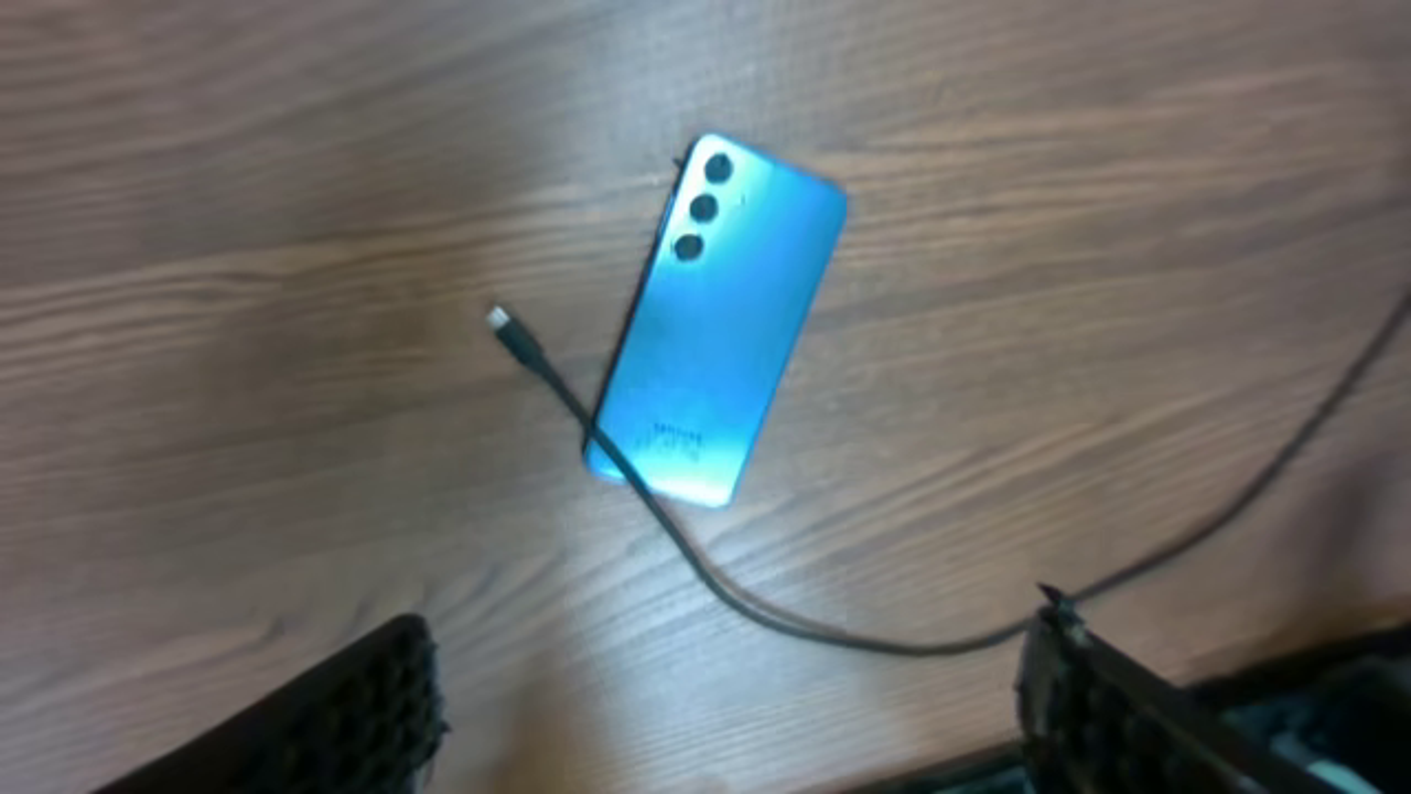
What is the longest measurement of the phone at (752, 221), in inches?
6.1 in.
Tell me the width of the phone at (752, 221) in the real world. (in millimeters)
74 mm.
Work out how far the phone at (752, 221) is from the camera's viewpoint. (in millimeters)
307 mm.
